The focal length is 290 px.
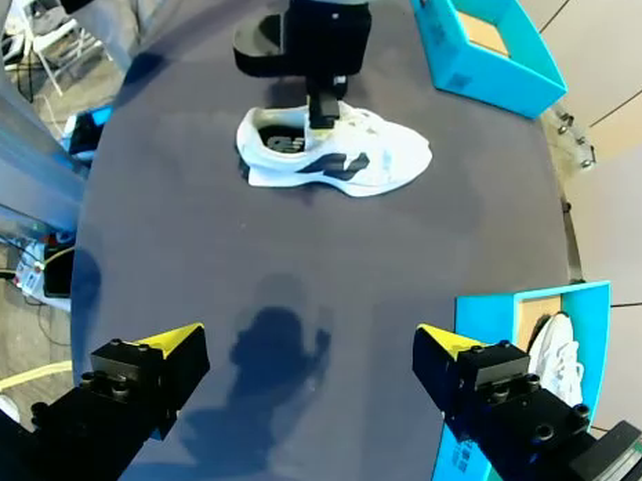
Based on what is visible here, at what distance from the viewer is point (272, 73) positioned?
218 millimetres

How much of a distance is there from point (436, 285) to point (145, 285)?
17.74 inches

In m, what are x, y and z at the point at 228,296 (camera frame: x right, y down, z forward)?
(-0.131, 0.081, 0.394)

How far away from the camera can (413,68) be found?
1.659ft

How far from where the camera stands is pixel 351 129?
365mm

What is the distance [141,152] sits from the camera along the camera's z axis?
41.0cm

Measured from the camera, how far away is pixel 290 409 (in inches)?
14.79

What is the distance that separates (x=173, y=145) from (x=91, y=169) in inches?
6.82

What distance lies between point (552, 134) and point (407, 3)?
0.524 meters

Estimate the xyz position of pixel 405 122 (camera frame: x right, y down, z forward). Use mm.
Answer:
(153, -210, 477)

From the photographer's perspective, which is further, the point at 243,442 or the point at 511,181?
the point at 511,181

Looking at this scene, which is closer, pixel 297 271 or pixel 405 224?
pixel 297 271

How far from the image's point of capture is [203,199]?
1.350 ft

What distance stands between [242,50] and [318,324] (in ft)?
1.146

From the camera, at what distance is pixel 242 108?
1.456 feet

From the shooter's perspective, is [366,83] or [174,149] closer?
[174,149]

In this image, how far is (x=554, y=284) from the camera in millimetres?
467

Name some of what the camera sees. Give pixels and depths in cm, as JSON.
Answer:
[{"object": "shoe", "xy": [334, 154], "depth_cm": 35.8}]
